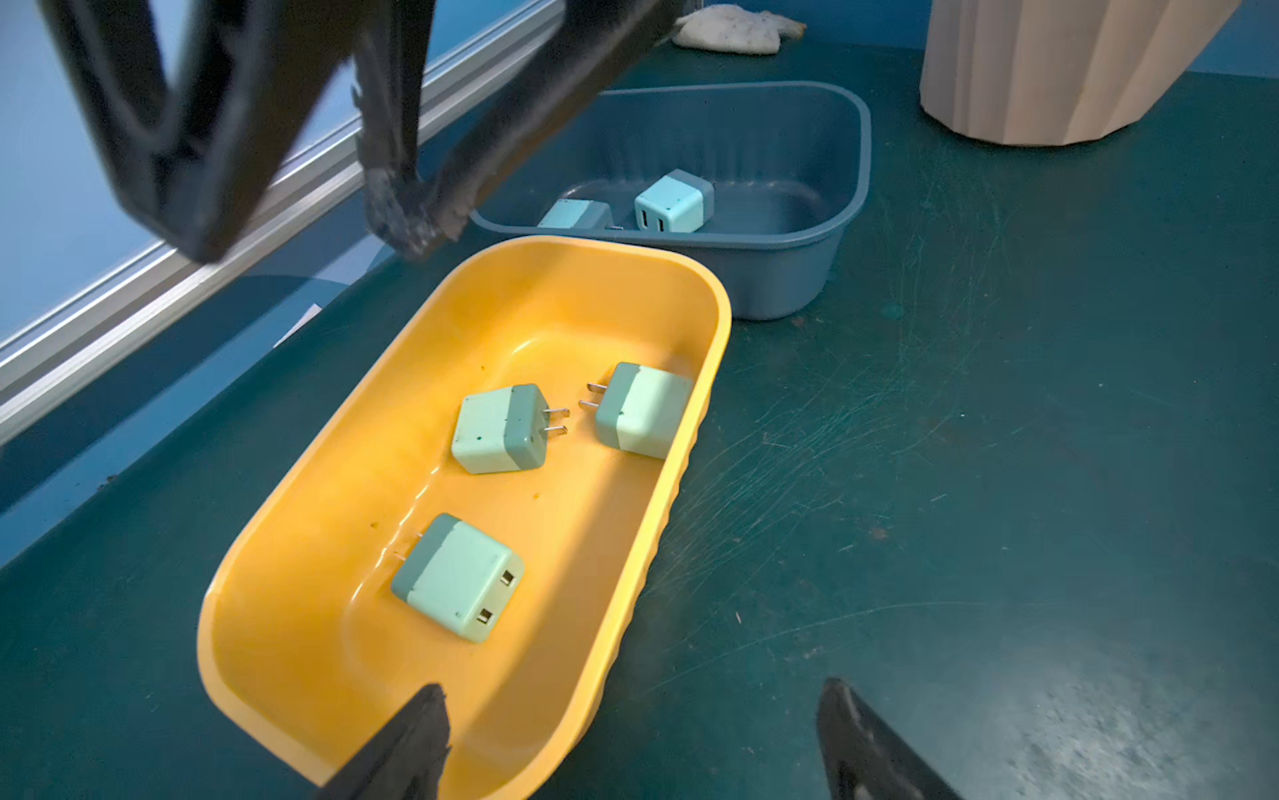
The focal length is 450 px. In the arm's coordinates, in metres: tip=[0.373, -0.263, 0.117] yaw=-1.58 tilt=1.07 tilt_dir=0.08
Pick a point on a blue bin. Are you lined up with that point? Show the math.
Blue bin: pixel (796, 277)
Going straight down, the gripper lands at: (673, 711)
Gap right in the picture ~ 0.080 m
Gap up in the picture ~ 0.187 m
Picture right, in the arm's axes = (cos(yaw), sin(yaw)) = (cos(-1.58), sin(-1.58)) = (-0.009, -1.000)
Picture up, in the arm's axes = (-sin(yaw), cos(yaw)) = (1.000, -0.009)
Move = gap right * picture right + gap up * picture up = 0.080 * (-0.009, -1.000) + 0.187 * (1.000, -0.009) = (0.186, -0.082) m
Target = tip + move = (0.373, -0.263) + (0.186, -0.082) = (0.559, -0.345) m
Length of the move = sqrt(0.186**2 + (-0.082)**2) = 0.203 m
Lined up (within 0.02 m)? 0.203 >= 0.02, so no
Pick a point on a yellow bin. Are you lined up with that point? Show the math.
Yellow bin: pixel (567, 299)
Going straight down, the gripper lands at: (673, 711)
Gap right in the picture ~ -0.051 m
Gap up in the picture ~ 0.198 m
Picture right, in the arm's axes = (cos(yaw), sin(yaw)) = (cos(-1.58), sin(-1.58)) = (-0.009, -1.000)
Picture up, in the arm's axes = (-sin(yaw), cos(yaw)) = (1.000, -0.009)
Move = gap right * picture right + gap up * picture up = -0.051 * (-0.009, -1.000) + 0.198 * (1.000, -0.009) = (0.198, 0.049) m
Target = tip + move = (0.373, -0.263) + (0.198, 0.049) = (0.571, -0.214) m
Length of the move = sqrt(0.198**2 + 0.049**2) = 0.204 m
Lined up (within 0.02 m)? 0.204 >= 0.02, so no
